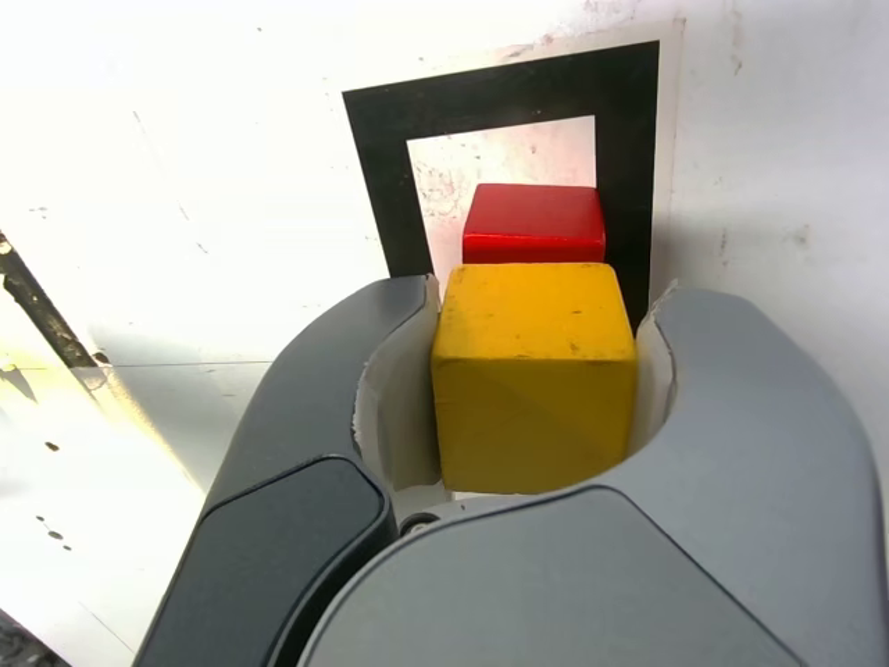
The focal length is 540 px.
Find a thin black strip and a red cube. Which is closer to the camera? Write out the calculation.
Thin black strip: at (78, 355), depth ≈ 27.5 cm
Red cube: at (517, 223), depth ≈ 15.8 cm
Compare the depths: 15.8 < 27.5
Answer: red cube
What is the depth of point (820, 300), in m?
0.191
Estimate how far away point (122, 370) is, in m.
0.277
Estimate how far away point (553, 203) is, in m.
0.169
